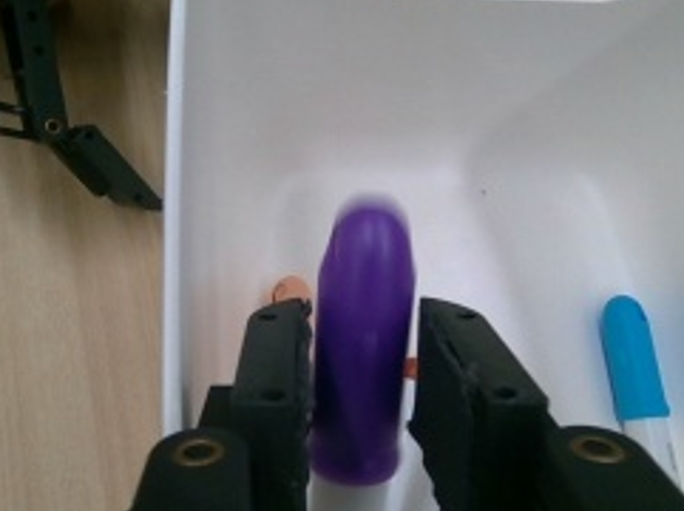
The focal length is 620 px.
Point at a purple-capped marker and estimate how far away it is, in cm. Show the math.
Position in the image: (367, 273)
Edges: (316, 338), (407, 346)
Size in the image = sqrt((407 - 316)^2 + (346 - 338)^2) = 91 px
Real size ≈ 1.5 cm
Distance = focal length * real size / size in the image = 620 * 1.5 / 91 = 10.2 cm
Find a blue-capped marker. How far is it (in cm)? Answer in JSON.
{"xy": [640, 401], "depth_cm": 21.9}
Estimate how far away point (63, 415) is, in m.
0.21
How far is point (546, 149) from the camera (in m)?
0.24
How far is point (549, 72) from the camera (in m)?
0.21
